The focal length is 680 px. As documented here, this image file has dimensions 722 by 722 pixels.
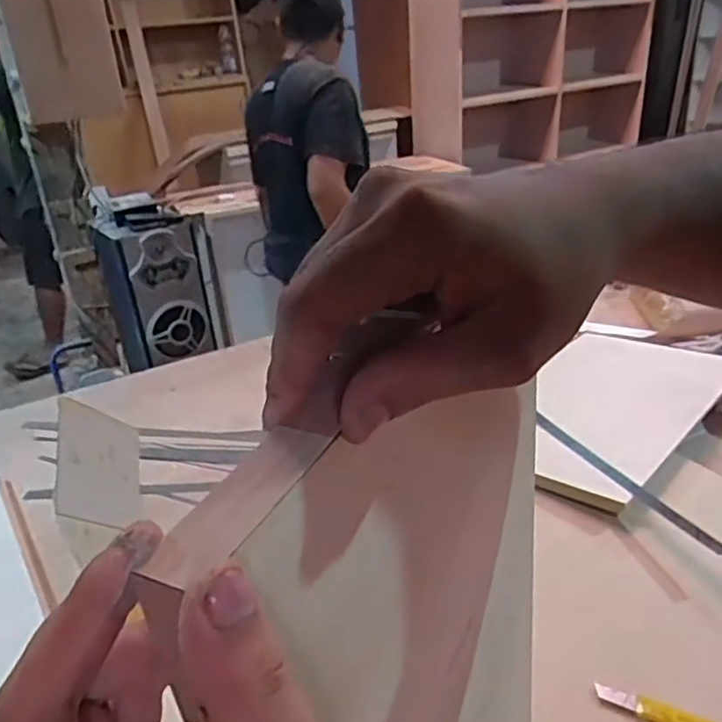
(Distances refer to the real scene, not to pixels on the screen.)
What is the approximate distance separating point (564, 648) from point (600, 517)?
0.234m

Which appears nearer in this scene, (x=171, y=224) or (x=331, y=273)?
(x=331, y=273)

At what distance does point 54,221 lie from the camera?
2239mm

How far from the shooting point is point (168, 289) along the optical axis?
6.802ft

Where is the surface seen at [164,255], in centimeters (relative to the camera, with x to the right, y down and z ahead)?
(-58.7, -31.8, 206.1)

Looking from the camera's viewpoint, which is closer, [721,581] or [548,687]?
[548,687]

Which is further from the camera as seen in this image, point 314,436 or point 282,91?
point 282,91

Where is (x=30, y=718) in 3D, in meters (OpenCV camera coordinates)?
(-0.078, 0.084, 0.162)

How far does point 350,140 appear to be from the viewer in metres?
1.635

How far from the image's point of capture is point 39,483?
1.169m

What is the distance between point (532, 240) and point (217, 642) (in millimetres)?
151

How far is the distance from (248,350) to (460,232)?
53.21 inches

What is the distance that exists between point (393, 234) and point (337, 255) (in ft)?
0.060

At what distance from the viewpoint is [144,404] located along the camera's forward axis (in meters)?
1.387

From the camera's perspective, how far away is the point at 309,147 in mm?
1630

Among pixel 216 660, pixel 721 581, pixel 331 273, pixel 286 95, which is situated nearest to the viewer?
pixel 216 660

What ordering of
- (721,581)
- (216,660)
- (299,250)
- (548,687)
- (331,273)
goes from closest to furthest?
(216,660), (331,273), (548,687), (721,581), (299,250)

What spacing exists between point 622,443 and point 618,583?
0.405 metres

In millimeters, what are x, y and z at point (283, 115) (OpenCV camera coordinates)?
(-182, -578, 1612)

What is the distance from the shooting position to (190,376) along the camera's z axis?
4.799 feet

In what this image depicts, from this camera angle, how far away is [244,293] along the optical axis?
7.568ft

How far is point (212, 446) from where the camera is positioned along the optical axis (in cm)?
124.2

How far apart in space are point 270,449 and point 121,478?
60.5 centimetres
